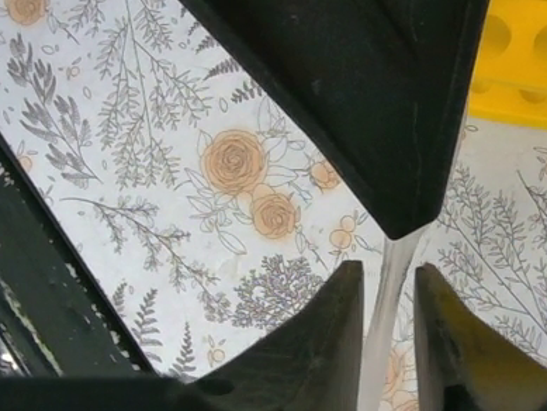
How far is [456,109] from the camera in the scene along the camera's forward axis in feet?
0.355

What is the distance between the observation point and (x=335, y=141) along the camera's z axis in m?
0.115

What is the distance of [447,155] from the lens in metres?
0.114

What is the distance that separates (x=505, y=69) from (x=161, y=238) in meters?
0.233

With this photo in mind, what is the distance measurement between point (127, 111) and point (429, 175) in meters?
0.315

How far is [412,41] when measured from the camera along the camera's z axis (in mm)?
104

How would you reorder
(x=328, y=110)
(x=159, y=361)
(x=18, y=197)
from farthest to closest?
(x=18, y=197)
(x=159, y=361)
(x=328, y=110)

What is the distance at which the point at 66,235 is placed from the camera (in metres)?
0.414

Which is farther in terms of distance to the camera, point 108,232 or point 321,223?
point 108,232

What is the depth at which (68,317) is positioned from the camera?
0.407 metres

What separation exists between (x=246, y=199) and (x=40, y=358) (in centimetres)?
16.4

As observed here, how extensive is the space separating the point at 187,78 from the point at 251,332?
0.527 feet

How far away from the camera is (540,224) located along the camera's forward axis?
12.86 inches

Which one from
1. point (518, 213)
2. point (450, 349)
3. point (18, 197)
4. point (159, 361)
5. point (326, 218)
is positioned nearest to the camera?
point (450, 349)

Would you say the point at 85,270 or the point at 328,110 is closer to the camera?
the point at 328,110

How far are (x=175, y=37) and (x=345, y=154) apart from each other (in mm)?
304

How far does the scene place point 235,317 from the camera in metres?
0.377

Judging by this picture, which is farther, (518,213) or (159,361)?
(159,361)

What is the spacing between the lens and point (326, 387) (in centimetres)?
7.5

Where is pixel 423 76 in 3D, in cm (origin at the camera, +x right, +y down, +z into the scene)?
(2.7, -2.3, 10.6)

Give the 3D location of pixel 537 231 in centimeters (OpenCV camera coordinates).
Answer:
(15.0, 1.5, 32.7)

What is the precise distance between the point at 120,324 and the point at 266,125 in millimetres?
152

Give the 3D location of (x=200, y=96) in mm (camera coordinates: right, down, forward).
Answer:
(-43, -67, 389)
